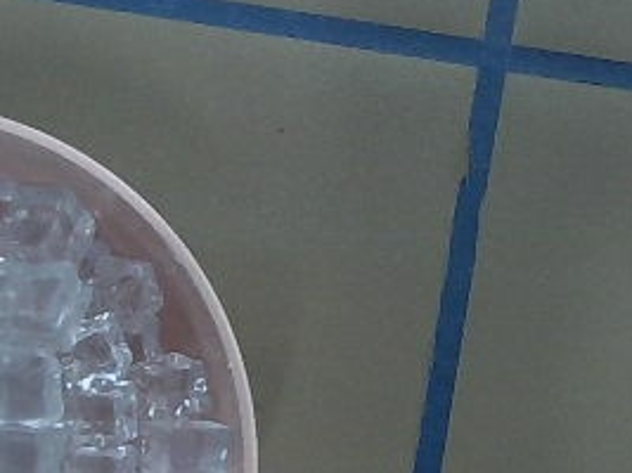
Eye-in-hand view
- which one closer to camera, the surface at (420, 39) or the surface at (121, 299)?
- The surface at (121, 299)
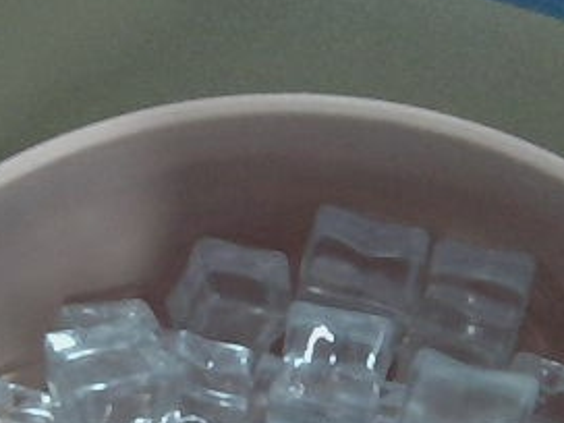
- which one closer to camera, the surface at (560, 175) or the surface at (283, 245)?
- The surface at (560, 175)
